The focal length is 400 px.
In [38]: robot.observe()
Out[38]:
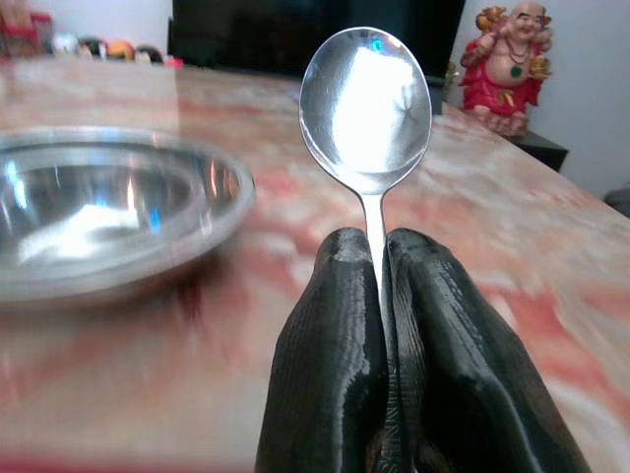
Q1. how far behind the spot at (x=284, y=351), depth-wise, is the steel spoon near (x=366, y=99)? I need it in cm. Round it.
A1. around 6 cm

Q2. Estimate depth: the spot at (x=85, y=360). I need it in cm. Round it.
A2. around 17 cm

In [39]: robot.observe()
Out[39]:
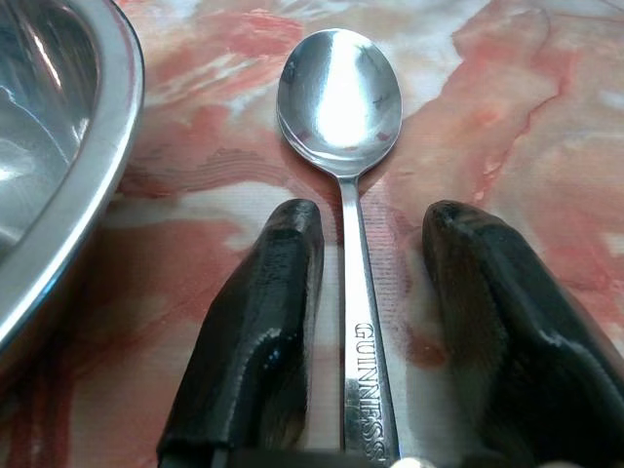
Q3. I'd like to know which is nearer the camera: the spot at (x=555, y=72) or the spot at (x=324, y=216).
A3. the spot at (x=324, y=216)

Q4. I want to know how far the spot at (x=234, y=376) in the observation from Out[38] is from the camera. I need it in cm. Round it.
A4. around 17 cm

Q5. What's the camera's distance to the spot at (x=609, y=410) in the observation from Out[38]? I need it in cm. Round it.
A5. around 18 cm

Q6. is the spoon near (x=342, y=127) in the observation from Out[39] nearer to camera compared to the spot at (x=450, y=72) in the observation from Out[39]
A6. yes

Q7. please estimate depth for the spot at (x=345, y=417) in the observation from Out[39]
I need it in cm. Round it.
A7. around 7 cm

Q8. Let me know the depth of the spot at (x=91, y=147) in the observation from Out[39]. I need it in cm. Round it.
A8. around 6 cm

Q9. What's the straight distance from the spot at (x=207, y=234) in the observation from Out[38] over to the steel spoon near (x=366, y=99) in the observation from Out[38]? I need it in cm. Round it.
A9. around 10 cm

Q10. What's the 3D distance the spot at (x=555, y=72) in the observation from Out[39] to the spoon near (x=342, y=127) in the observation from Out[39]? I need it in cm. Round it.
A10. around 10 cm

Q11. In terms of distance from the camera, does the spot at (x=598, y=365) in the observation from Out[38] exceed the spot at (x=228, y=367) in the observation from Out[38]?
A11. yes

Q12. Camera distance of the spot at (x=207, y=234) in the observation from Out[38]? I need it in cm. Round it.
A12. around 18 cm

